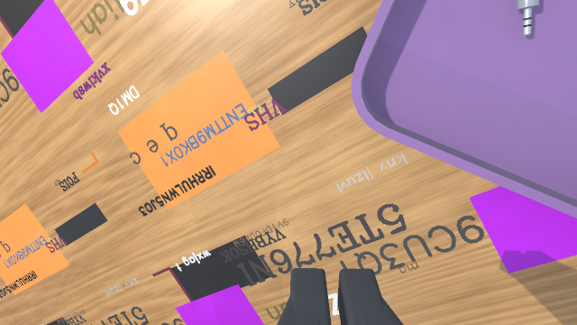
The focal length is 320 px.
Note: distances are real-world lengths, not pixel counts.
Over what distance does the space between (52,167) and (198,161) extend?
0.556ft

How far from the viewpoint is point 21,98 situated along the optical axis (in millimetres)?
303

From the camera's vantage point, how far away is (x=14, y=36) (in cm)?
28.3

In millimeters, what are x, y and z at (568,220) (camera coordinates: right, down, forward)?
(178, 37, 202)

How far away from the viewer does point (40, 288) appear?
15.21 inches

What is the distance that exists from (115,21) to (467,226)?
1.002 feet

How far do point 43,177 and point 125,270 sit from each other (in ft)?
0.42

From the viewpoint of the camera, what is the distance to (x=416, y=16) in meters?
0.19

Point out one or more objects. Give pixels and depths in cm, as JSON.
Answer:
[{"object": "tray", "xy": [478, 89], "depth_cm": 19.2}]

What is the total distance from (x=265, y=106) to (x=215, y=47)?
0.184ft

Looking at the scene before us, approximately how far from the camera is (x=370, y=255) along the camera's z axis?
0.25 metres

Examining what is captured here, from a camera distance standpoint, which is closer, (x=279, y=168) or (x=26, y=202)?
(x=279, y=168)

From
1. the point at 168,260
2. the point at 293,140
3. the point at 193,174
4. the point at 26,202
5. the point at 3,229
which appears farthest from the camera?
the point at 3,229

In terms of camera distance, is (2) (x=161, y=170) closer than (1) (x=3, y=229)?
Yes

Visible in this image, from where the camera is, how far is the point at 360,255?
251 mm

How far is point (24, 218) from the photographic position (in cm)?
35.5

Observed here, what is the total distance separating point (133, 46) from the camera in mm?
253

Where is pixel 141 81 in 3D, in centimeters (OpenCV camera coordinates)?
(-12.0, -6.6, 26.0)
